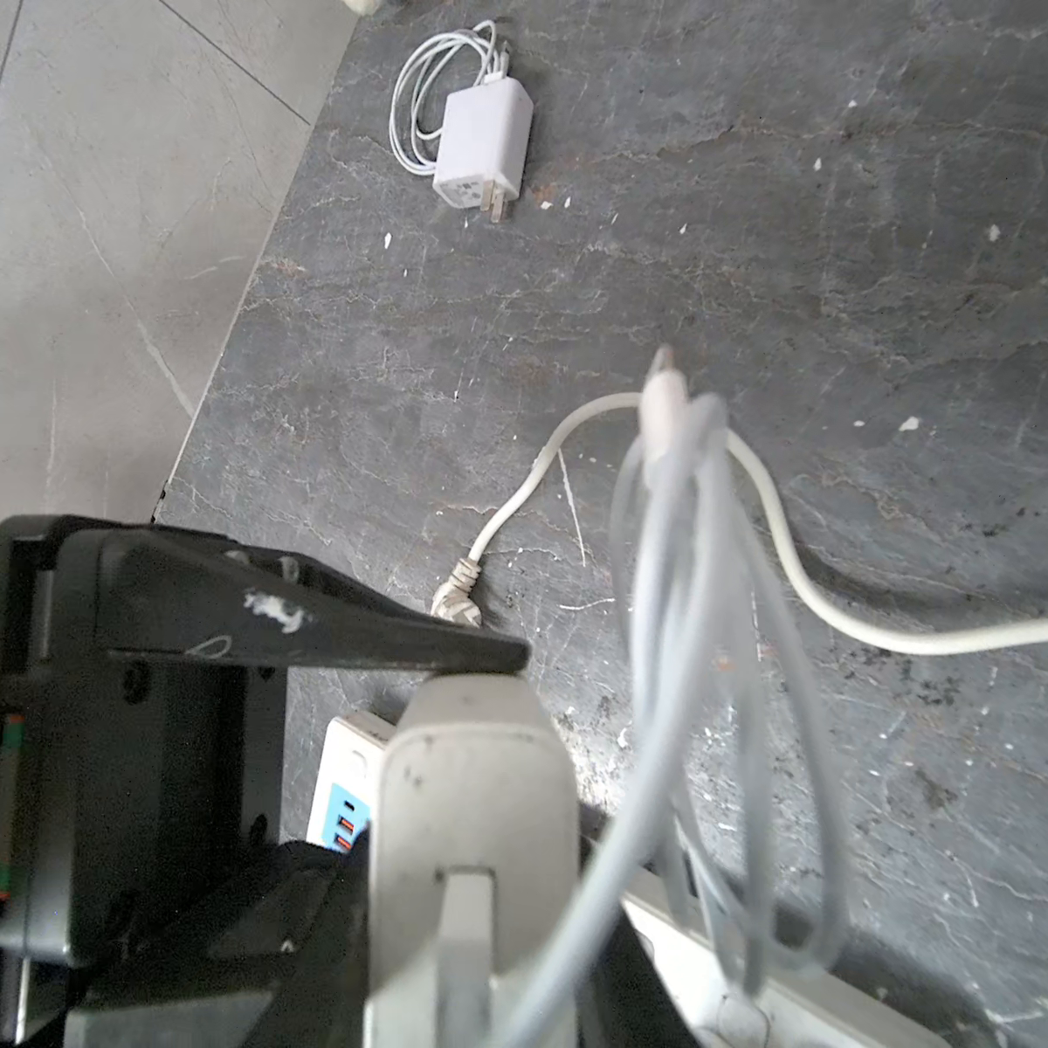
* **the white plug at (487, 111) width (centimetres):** 5.3
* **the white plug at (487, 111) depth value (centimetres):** 33.1
